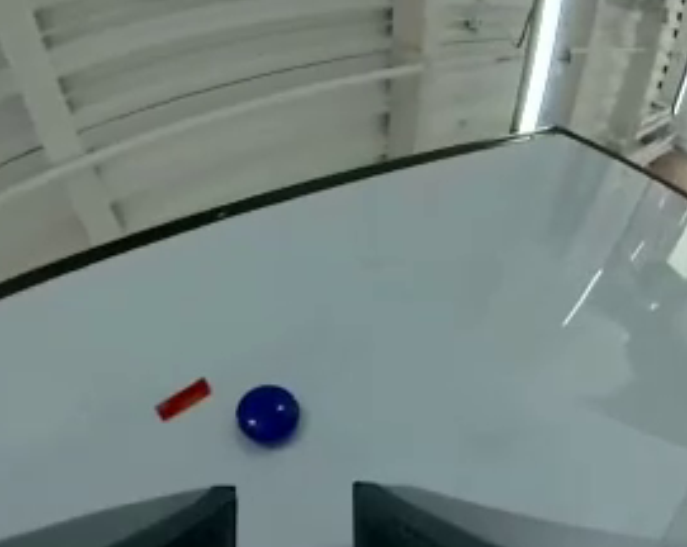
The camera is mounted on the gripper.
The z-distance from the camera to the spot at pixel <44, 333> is eight inches.
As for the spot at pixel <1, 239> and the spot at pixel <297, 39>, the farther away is the spot at pixel <297, 39>.
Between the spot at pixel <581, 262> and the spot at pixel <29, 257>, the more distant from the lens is the spot at pixel <29, 257>.
